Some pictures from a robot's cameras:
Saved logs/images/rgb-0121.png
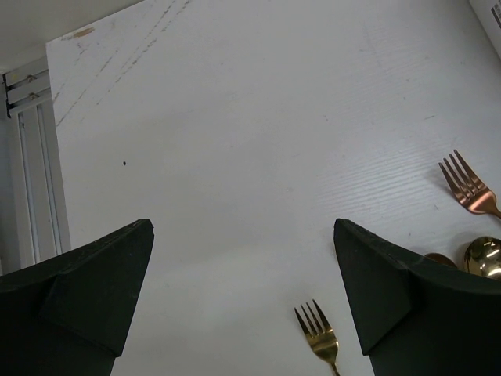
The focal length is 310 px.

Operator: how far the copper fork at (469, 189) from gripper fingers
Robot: That's about 23.1 cm.
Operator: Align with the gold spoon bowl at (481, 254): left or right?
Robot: I'd say right.
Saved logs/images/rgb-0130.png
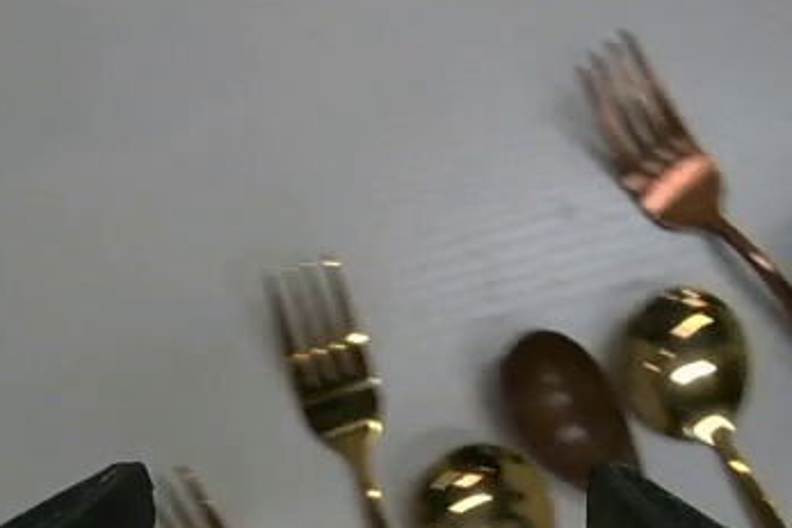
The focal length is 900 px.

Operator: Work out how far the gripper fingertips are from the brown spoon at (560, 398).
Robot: I estimate 11.7 cm.
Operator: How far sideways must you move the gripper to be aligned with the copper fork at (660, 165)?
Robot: About 8.7 cm right, I think.
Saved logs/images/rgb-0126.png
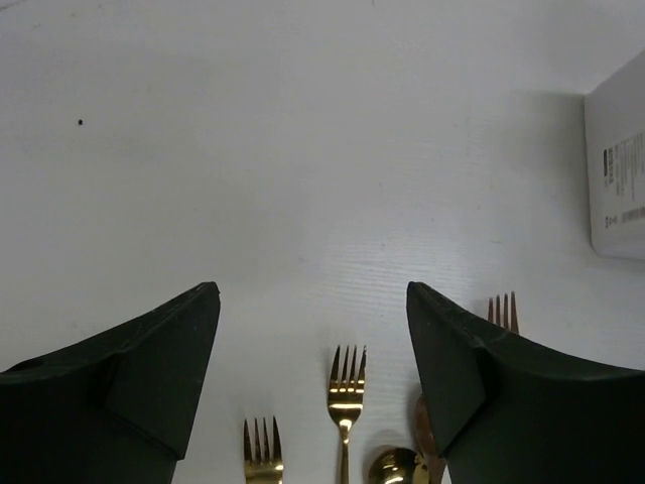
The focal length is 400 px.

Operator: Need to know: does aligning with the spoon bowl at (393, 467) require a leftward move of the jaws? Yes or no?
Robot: No
